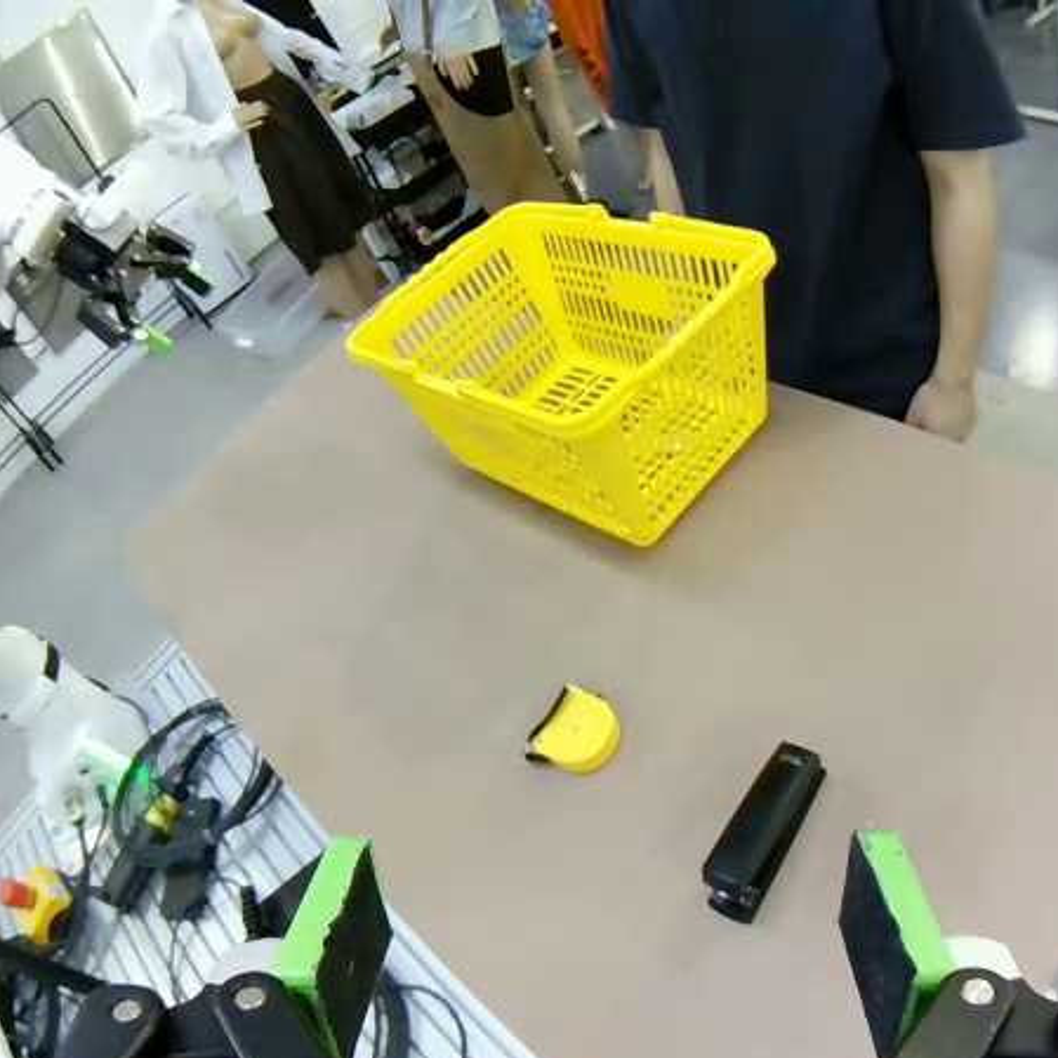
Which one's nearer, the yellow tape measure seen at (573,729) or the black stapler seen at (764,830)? the black stapler
